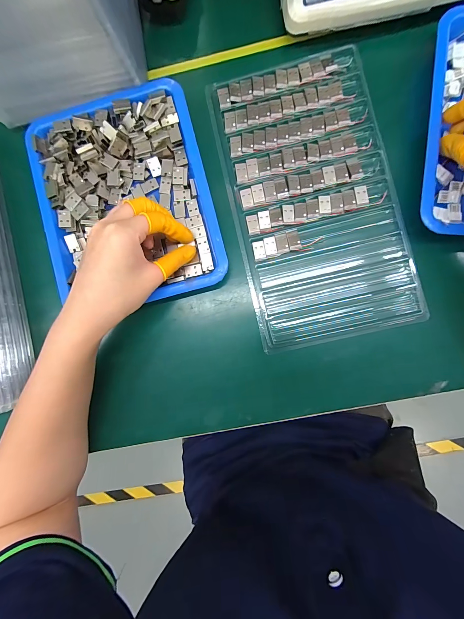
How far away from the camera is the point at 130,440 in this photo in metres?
0.293

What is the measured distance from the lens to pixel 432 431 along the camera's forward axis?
3.328ft

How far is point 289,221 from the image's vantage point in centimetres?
27.2

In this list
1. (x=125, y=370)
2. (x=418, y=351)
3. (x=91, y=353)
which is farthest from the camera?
(x=125, y=370)

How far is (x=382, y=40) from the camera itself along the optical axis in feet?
0.898

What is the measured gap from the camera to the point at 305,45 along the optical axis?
291 mm

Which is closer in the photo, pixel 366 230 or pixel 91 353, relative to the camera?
pixel 91 353

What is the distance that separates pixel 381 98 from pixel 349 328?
9.48 inches

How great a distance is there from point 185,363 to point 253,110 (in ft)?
0.904

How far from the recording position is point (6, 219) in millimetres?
299

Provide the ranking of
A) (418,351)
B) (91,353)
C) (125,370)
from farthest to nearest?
(125,370) → (418,351) → (91,353)

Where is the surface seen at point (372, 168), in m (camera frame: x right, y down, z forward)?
(0.141, -0.141, 0.269)

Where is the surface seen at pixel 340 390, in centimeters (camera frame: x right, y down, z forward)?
(11.3, 8.5, 27.9)

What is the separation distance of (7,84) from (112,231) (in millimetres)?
235

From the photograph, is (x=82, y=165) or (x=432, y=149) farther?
(x=82, y=165)

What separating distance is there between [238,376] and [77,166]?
0.273m

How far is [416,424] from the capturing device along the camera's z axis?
1.034m

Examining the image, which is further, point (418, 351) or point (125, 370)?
point (125, 370)

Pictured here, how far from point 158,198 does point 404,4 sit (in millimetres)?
298

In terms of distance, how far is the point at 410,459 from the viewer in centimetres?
44.2

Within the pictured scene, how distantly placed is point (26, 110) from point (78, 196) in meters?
0.133

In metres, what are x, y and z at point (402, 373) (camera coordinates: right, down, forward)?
(0.172, 0.065, 0.271)

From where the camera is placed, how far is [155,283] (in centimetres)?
24.3
